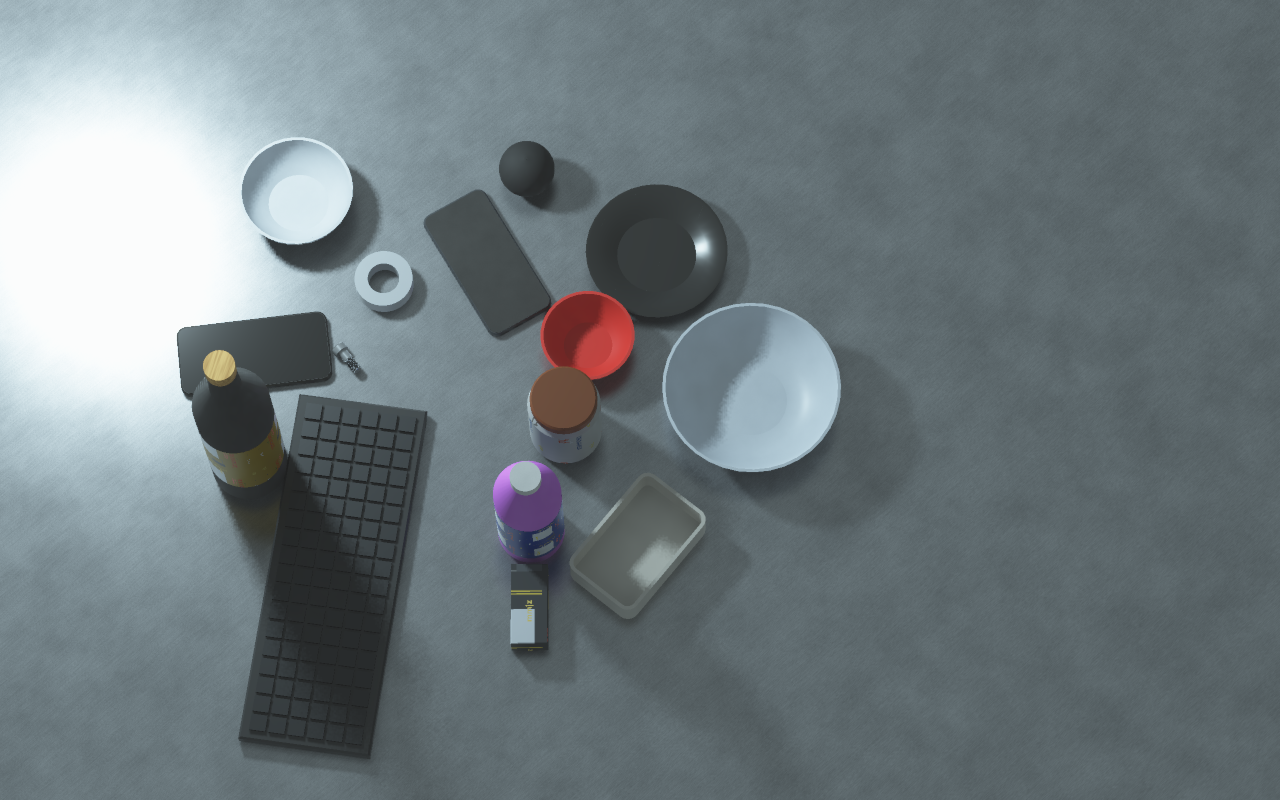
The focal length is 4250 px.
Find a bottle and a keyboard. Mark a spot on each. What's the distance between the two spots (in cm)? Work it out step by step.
Bottle: pixel (238, 428), depth: about 405.0 cm
Keyboard: pixel (333, 577), depth: about 419.8 cm
Gap across the image: about 16.8 cm
Depth gap = 419.8 - 405.0 = 14.8 cm
Straight-line distance = sqrt(gap across the image^2 + depth gap^2) = sqrt(16.8^2 + 14.8^2) = 22.4 cm
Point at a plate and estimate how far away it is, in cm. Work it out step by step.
Location: (656, 250)
Edges: (600, 210), (713, 289)
Span in pixels = sqrt((713 - 600)^2 + (289 - 210)^2) = 138 px
Physical span: about 14.2 cm
Distance from the camera = focal length * physical span / span in pixels = 4250 * 14.2 / 138 = 437.3 cm
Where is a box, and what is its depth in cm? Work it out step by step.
Location: (529, 607)
Edges: (530, 564), (530, 649)
Span in pixels = 649 - 564 = 85 px
Physical span: about 8.5 cm
Distance from the camera = focal length * physical span / span in pixels = 4250 * 8.5 / 85 = 425.0 cm
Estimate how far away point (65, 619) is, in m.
4.201
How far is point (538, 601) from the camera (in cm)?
417.5
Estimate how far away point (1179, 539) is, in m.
4.218
